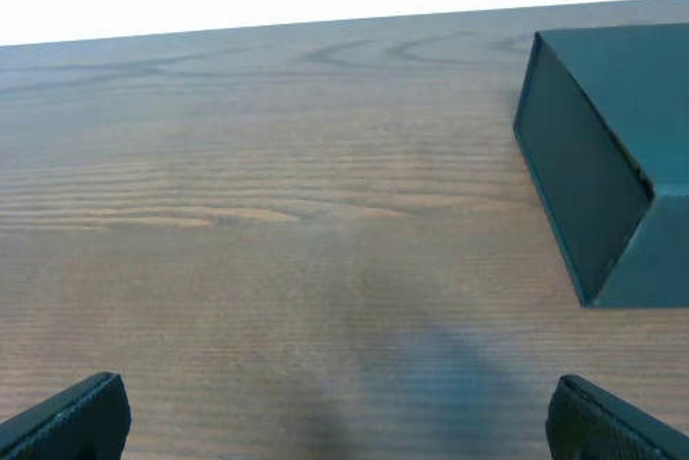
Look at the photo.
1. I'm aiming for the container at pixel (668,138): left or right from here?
Right
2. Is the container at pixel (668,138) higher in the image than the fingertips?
Yes
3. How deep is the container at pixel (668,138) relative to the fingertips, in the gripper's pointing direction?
5.5 in
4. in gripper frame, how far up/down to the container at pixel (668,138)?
Up: 0.8 in
